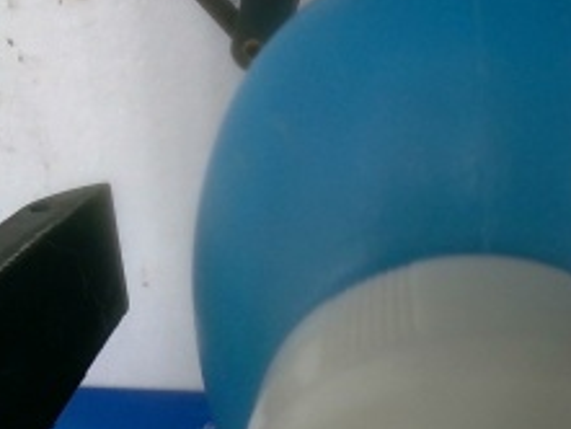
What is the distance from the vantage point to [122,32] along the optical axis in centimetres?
25.0

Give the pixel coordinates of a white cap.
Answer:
(487, 391)

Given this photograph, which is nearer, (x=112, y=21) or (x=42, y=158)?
(x=112, y=21)

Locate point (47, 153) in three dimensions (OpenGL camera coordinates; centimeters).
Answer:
(-11.2, 2.9, -27.7)

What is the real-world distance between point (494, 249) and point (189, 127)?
0.21m

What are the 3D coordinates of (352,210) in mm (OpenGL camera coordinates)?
(8, 0, -63)

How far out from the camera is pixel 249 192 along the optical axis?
0.235ft

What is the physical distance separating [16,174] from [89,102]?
0.06 meters

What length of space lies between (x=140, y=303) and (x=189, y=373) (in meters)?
0.05

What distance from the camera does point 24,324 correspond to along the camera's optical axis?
0.08 metres

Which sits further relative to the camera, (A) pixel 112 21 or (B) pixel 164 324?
(B) pixel 164 324

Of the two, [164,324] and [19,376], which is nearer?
[19,376]

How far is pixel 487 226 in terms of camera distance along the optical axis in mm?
60

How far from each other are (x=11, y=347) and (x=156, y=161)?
0.658 ft

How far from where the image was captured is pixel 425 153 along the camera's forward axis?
0.06m

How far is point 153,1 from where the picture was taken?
0.24m

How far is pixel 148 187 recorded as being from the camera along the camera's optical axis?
0.897ft

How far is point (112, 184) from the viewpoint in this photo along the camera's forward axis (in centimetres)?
27.6
